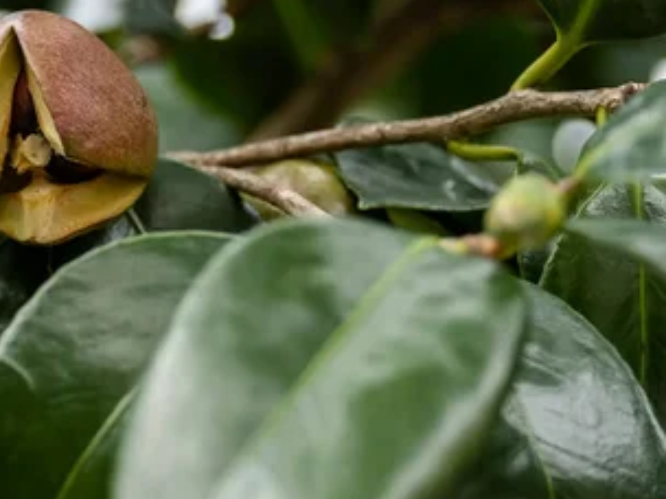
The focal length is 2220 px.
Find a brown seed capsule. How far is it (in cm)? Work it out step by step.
Location: (44, 130)
Opposite edges: (16, 14), (69, 237)
Apparent size = sqrt((69 - 16)^2 + (237 - 14)^2) = 229 px
Actual size ≈ 3.2 cm
Distance from the camera = focal length * actual size / apparent size = 2220 * 3.2 / 229 = 31.0 cm
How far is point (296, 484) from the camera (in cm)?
22.8
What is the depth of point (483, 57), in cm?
52.2
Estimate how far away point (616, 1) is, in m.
0.32
